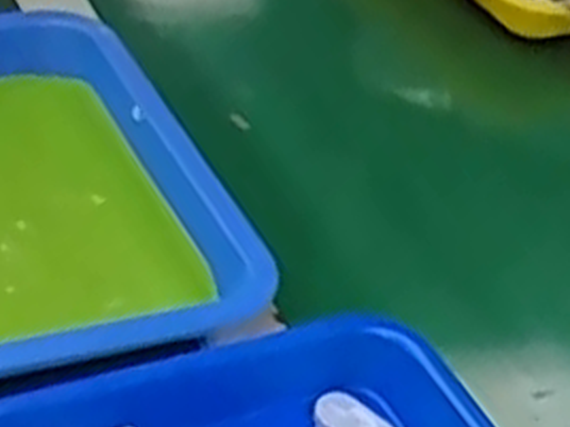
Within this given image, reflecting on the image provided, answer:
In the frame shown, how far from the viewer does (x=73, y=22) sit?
69.1 cm

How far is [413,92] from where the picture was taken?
35.35 inches

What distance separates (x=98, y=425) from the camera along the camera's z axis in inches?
19.24

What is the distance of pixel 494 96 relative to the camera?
2.871ft

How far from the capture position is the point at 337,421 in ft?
1.709

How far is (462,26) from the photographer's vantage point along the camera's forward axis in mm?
863

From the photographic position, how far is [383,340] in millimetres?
535

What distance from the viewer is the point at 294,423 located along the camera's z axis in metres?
0.521

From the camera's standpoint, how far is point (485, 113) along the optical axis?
2.902ft

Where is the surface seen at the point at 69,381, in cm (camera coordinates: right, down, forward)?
(-8.3, 6.5, 49.1)

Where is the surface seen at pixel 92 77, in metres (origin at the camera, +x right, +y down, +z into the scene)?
(-0.104, -0.073, 0.695)
